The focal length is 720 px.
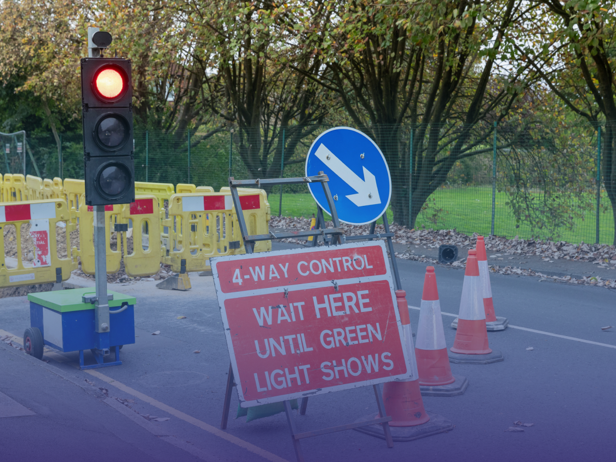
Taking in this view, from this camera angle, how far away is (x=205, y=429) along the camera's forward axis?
507 centimetres

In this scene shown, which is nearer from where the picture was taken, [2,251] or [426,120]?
[2,251]

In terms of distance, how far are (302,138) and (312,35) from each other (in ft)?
26.1

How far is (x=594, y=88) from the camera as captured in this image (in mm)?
14606

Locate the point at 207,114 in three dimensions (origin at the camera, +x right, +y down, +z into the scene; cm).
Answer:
(-414, -478, 2963)

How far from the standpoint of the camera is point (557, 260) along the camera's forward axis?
42.7 feet

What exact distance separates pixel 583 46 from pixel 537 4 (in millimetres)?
1302

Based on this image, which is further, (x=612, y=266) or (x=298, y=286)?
(x=612, y=266)

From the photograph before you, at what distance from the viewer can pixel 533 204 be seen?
1598cm

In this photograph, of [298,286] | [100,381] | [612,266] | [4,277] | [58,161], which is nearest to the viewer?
[298,286]

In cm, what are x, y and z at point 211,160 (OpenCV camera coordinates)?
(-319, -233, 2388)

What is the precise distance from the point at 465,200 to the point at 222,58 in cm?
782

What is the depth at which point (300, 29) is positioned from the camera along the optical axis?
51.5ft

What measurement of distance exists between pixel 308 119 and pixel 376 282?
19854 millimetres

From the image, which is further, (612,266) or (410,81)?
(410,81)

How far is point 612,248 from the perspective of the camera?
44.9 ft

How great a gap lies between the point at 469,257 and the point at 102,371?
3.53 m

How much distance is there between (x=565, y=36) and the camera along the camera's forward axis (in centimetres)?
1341

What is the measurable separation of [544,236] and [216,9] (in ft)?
30.8

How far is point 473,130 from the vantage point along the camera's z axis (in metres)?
17.1

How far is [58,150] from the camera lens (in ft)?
102

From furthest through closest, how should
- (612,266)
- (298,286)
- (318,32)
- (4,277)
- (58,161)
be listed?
(58,161) → (318,32) → (612,266) → (4,277) → (298,286)

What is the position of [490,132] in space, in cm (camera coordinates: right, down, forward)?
(423, -229, 1673)
